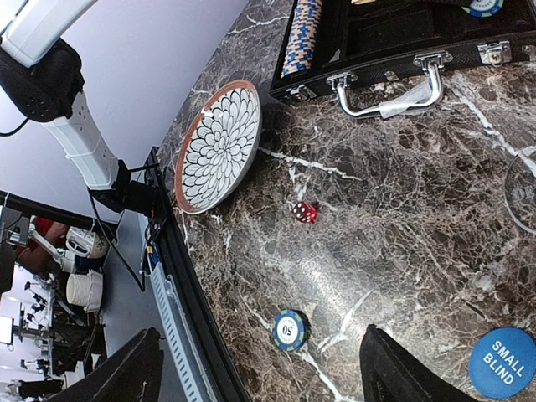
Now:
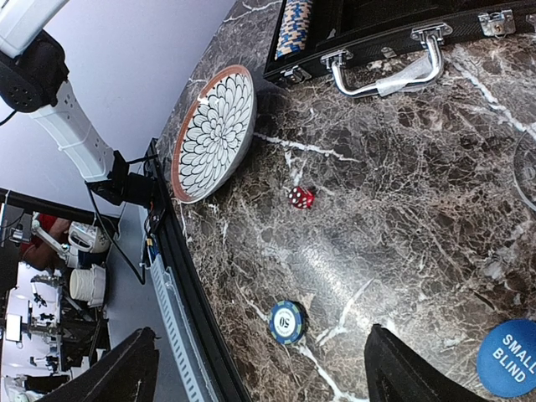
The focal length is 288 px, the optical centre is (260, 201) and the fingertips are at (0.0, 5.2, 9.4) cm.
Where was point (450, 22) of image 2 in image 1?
[451, 50]
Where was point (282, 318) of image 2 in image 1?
[285, 326]
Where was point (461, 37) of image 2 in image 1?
[460, 64]
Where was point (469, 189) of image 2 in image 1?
[463, 208]
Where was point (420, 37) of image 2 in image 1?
[422, 63]
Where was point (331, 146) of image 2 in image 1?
[334, 163]
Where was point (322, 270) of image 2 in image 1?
[324, 281]
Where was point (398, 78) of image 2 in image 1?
[400, 102]
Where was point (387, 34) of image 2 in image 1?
[391, 60]
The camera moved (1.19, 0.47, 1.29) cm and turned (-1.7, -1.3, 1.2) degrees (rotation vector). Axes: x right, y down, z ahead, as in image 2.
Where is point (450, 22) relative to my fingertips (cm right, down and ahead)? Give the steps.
In image 1: (451, 50)
Lens distortion: too large to triangulate
Depth by eye ≈ 15.0 cm
Right of the camera ≈ 14.0 cm
Down from the camera ≈ -13.2 cm
Offset = (right, down, depth) - fingertips = (14.0, -13.2, 15.0) - (0.0, 5.2, 9.4) = (14.0, -18.4, 5.6) cm
Is that point where the fingertips would close? no
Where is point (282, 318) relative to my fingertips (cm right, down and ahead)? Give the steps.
In image 1: (285, 326)
Lens distortion: small
Corrected for the turn = (285, 326) rotated by (1.7, 1.3, -1.2) degrees = (294, 316)
Disparity in x = 294 - 282 = 12 px
Pixels from centre = 294 - 260 = 34 px
Depth = (focal length * move right - pixels from centre * move ahead) / disparity = (288 * 1.19 - 34 * 1.29) / 12 = (342.72 - 43.86) / 12 = 298.86 / 12 = 24.9 cm
Right of the camera ≈ 2.1 cm
Down from the camera ≈ 10.7 cm
Offset = (right, down, depth) - fingertips = (2.1, 10.7, 24.9) - (0.0, 5.2, 9.4) = (2.1, 5.5, 15.5) cm
Is that point where the fingertips would close? no
